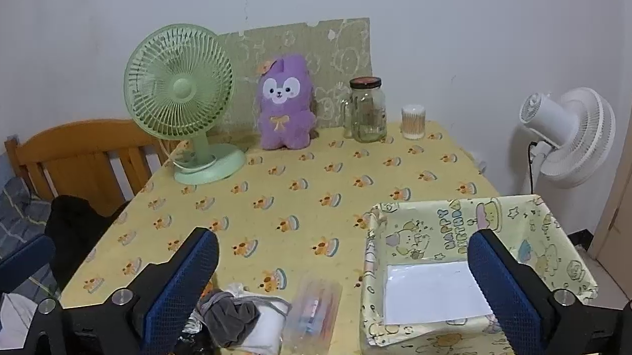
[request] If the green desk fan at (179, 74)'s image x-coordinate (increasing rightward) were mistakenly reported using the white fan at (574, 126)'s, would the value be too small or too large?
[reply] too large
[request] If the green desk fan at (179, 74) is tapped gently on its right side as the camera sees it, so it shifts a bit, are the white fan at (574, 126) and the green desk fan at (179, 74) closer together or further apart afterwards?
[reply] further apart
